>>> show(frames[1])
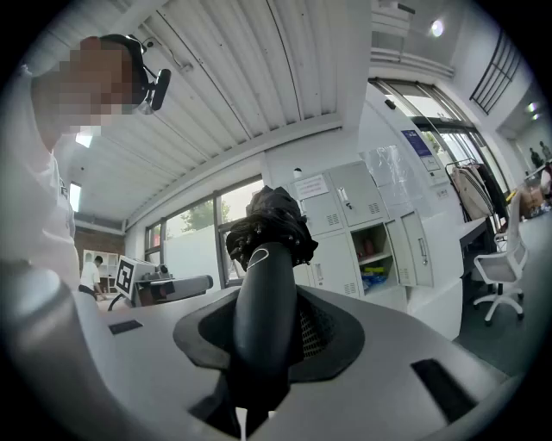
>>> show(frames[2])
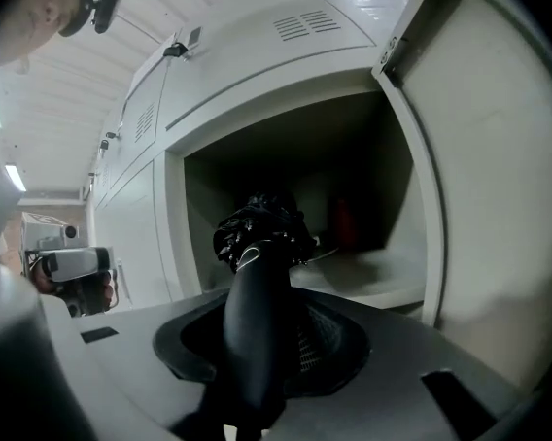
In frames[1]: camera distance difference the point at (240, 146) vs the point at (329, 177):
0.8m
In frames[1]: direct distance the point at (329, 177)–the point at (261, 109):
1.2m
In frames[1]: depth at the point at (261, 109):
1.3m
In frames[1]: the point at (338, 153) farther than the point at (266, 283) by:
1.3m
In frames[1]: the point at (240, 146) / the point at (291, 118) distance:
0.8m
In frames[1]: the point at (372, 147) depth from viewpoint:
1.3m
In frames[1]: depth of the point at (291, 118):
1.5m
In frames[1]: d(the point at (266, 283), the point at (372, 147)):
2.0m
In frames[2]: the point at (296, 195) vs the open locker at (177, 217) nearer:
the open locker at (177, 217)
